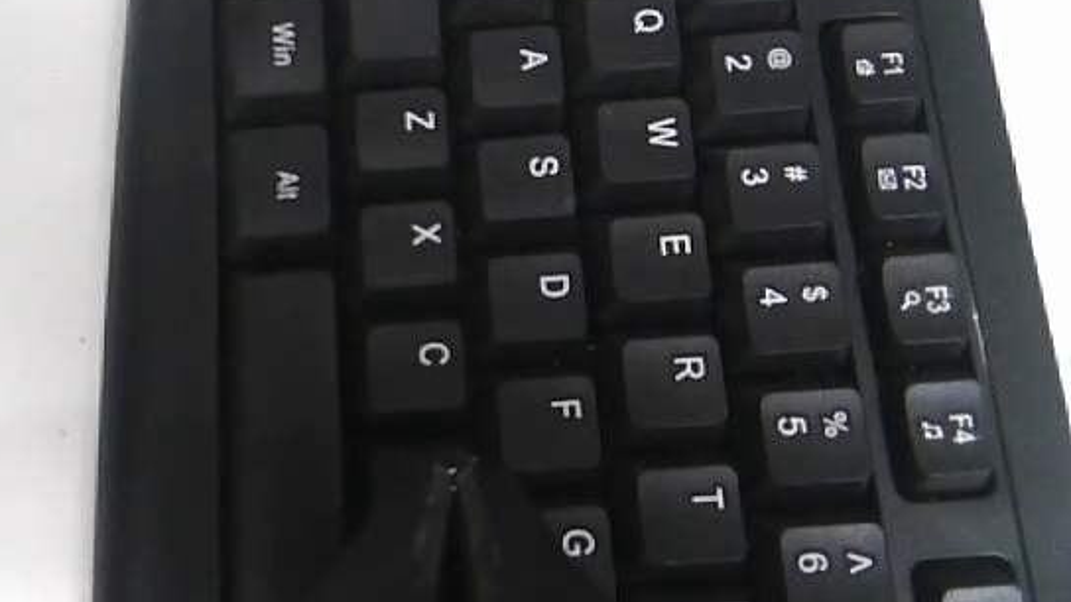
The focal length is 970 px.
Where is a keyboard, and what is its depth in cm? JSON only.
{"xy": [605, 187], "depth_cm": 14.8}
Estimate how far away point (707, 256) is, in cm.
14.8
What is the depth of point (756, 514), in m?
0.138
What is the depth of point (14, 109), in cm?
17.1
